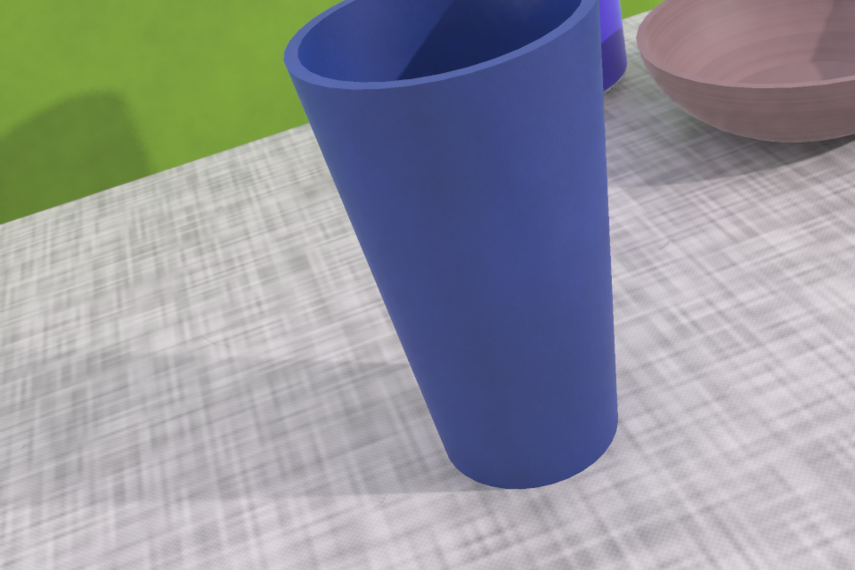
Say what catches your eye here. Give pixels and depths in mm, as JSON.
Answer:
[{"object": "cup", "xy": [479, 214], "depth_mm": 211}]

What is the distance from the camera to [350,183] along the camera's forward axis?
21.9 cm

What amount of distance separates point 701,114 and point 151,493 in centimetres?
21.4

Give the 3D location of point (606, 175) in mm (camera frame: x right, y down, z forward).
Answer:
(39, -24, 233)

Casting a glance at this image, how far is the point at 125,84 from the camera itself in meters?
0.65

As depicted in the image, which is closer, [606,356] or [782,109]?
[606,356]

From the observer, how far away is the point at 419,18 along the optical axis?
9.83 inches

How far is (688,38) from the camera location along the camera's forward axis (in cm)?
41.1

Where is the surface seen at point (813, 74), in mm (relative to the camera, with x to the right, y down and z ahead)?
(144, -79, 401)

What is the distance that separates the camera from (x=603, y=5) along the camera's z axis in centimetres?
41.2

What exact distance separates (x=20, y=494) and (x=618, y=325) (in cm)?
17.7

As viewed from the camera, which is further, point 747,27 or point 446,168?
point 747,27

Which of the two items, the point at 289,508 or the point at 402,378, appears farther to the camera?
the point at 402,378

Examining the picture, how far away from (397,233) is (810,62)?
0.25 m

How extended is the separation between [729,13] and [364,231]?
0.25 meters

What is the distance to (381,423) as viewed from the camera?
0.29m

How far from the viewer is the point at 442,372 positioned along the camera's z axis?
0.24 metres

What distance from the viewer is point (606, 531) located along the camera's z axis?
0.25m
